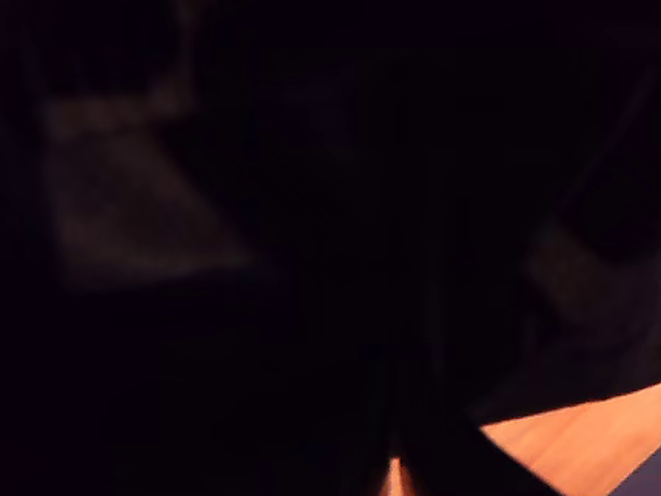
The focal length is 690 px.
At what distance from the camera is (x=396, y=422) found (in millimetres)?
115

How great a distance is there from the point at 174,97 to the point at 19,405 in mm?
56

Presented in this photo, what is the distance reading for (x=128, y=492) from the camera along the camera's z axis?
0.126 meters

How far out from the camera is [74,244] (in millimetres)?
106

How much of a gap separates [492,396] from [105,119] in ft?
0.305

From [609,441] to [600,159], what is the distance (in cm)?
10.0

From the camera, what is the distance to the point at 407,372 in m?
0.123

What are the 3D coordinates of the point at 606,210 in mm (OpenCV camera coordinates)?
(55, -8, 136)

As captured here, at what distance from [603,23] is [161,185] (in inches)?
3.07

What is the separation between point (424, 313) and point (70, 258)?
0.062 meters

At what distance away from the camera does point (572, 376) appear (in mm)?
153

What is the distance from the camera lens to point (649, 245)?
145 millimetres

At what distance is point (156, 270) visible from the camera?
0.361 ft

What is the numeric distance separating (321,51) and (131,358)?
5.8 centimetres

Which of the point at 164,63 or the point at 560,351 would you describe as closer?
the point at 164,63

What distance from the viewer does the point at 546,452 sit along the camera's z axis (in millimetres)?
189

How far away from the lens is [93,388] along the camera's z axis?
11.7cm

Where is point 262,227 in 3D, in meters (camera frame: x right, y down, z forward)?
(-0.011, -0.003, 0.113)

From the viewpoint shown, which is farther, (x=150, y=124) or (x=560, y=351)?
(x=560, y=351)

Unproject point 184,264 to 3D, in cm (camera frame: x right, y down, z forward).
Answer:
(-2.3, 0.3, 11.1)
